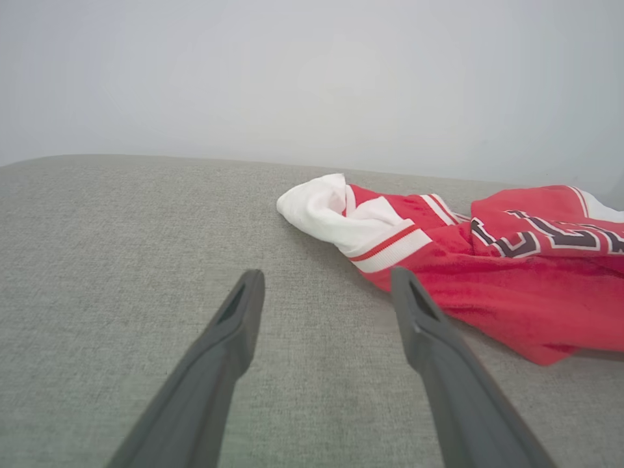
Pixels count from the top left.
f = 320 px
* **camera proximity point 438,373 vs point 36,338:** Point 438,373.
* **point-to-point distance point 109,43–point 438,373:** 57 cm.
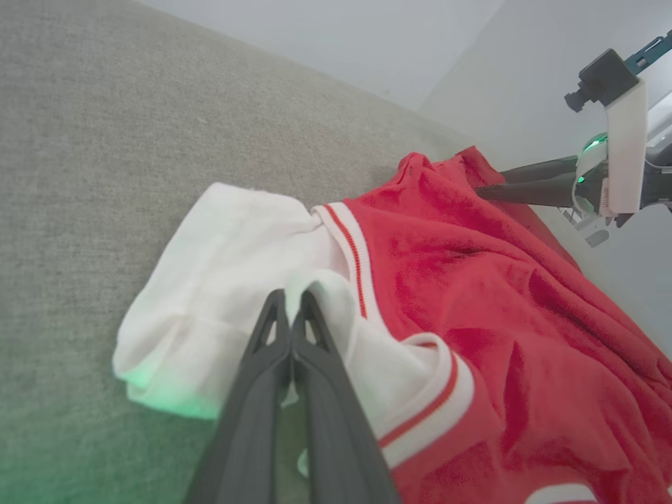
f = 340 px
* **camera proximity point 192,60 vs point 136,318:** Point 136,318.
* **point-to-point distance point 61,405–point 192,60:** 19 cm.
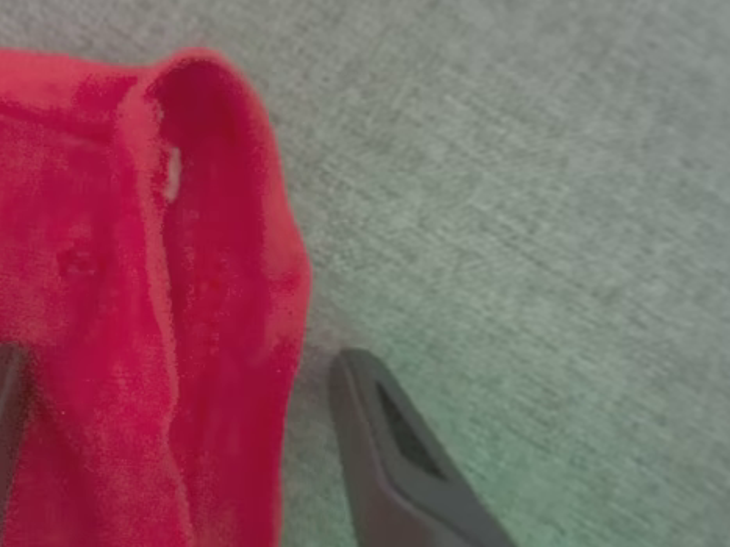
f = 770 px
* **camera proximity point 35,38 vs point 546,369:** Point 35,38.
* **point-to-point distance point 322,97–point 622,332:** 6 cm.
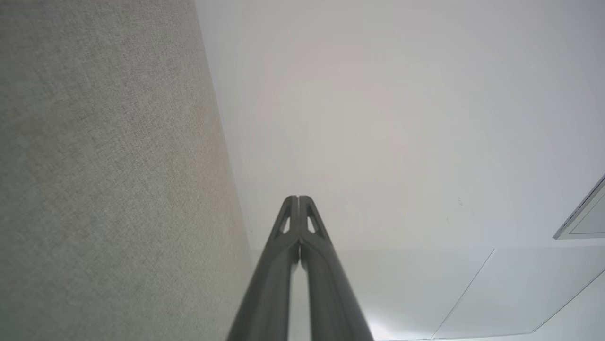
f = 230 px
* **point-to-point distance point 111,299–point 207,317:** 17 cm.
